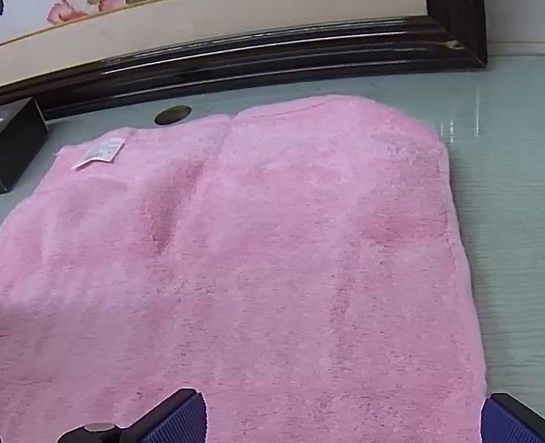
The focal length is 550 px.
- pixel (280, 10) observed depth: 48.7 cm
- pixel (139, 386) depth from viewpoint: 26.2 cm
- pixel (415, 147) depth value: 35.4 cm
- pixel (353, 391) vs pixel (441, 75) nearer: pixel (353, 391)
